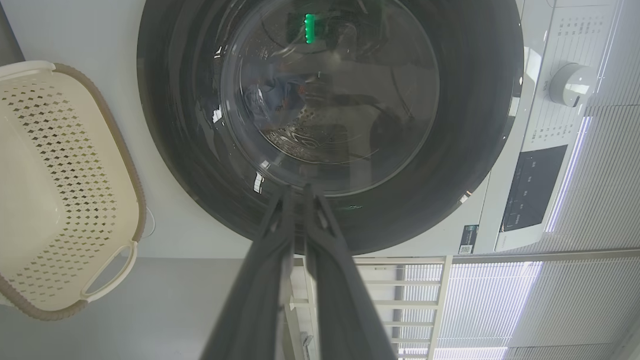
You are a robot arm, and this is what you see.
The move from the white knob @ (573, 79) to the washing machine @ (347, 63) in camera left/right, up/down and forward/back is 33 cm left, 3 cm up and 3 cm forward.
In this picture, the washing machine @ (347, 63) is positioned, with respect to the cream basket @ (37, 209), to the right.
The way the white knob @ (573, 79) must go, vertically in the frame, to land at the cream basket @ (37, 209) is down.
